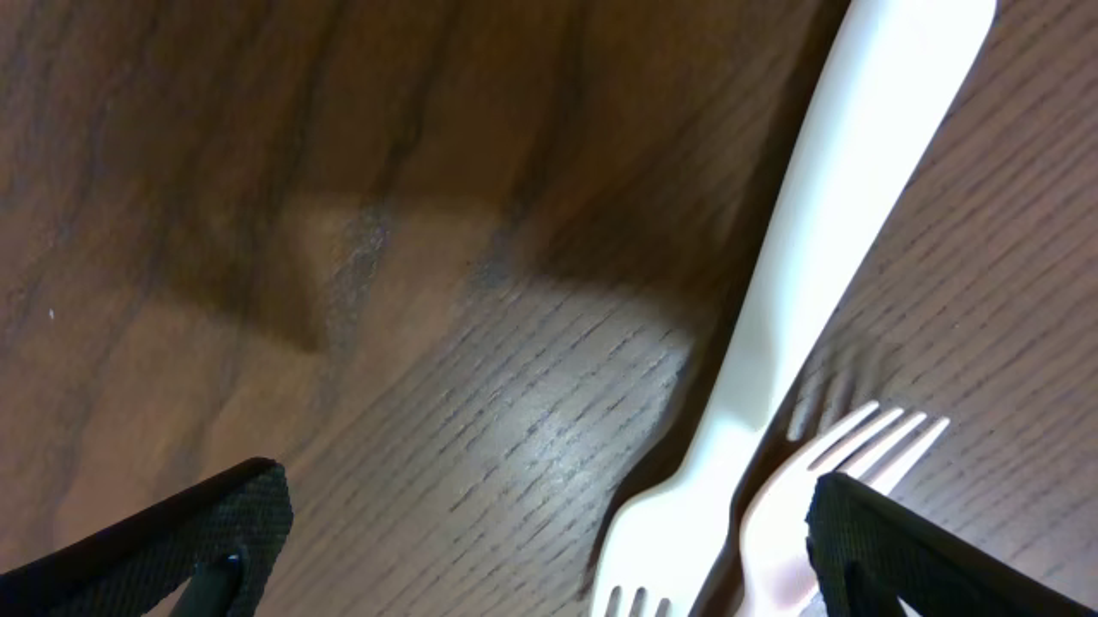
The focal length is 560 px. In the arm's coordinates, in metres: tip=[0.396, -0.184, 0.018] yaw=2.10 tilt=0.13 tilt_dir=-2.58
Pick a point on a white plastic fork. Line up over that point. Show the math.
White plastic fork: at (779, 576)
Going straight down, the gripper lands at: (544, 427)
Gap right in the image: about 0.055 m
Gap up in the image: about -0.035 m
Image right, in the arm's axes = (cos(yaw), sin(yaw)) = (cos(2.10), sin(2.10)) = (-0.505, 0.863)
Image up, in the arm's axes = (-sin(yaw), cos(yaw)) = (-0.863, -0.505)
Move = gap right * image right + gap up * image up = 0.055 * (-0.505, 0.863) + (-0.035) * (-0.863, -0.505) = (0.002, 0.065) m
New position = tip + move = (0.396, -0.184) + (0.002, 0.065) = (0.398, -0.119) m
Length of the move = sqrt(0.002^2 + 0.065^2) = 0.065 m
Lined up before moving (within 0.02 m)? 0.065 >= 0.02, so no
